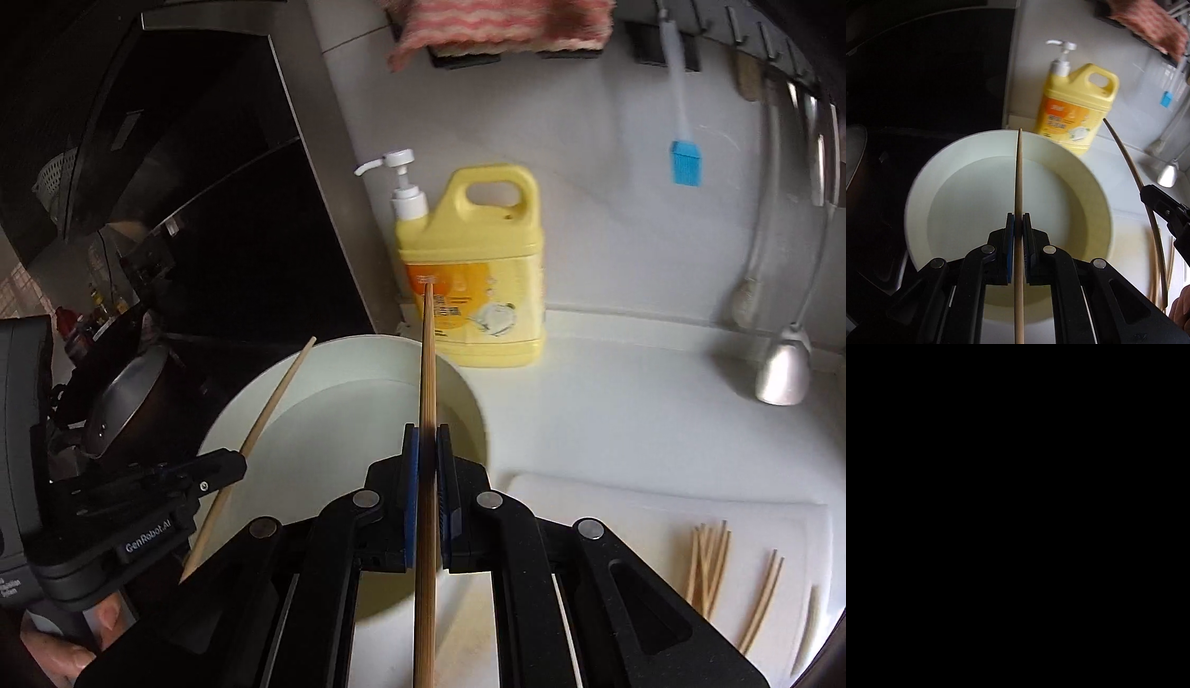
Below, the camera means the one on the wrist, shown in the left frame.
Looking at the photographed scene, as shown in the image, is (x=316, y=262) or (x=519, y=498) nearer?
(x=519, y=498)

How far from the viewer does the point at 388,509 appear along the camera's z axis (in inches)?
3.05

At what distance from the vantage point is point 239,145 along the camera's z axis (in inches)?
10.47

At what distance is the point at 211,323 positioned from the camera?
0.565 metres

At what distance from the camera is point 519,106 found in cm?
23.2

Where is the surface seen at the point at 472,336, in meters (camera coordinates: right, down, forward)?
(0.049, -0.027, 0.339)

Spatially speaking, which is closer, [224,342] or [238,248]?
[238,248]

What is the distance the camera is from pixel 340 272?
0.355 metres

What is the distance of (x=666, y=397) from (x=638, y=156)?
25.0cm

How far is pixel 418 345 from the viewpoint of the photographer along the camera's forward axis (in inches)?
12.08

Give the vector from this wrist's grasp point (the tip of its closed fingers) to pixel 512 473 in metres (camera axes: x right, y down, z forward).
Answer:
(0.077, 0.064, 0.143)

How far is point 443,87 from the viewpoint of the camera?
24.0cm

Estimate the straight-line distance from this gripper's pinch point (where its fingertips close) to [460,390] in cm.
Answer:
14.9

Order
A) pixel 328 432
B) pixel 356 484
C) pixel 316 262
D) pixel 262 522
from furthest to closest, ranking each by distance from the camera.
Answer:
pixel 316 262 → pixel 328 432 → pixel 356 484 → pixel 262 522

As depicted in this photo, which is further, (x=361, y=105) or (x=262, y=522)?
(x=361, y=105)

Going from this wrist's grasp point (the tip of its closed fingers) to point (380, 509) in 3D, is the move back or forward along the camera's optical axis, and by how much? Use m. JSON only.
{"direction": "back", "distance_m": 0.055}

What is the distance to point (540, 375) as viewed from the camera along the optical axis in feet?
1.151

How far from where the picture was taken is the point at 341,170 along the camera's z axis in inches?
12.21

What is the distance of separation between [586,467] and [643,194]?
273mm

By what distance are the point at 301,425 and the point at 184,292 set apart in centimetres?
46.8

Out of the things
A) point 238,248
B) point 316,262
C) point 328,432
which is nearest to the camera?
point 328,432

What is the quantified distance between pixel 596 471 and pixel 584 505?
0.041m

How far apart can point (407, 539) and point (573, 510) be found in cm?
21.1

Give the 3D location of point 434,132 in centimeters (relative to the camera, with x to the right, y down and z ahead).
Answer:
(1.0, -24.0, 28.0)

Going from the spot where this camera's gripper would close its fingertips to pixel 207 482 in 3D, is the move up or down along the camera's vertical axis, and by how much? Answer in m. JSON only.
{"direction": "down", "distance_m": 0.027}

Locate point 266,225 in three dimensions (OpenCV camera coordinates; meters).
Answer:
(-0.193, -0.165, 0.337)

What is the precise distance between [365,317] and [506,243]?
0.204 m
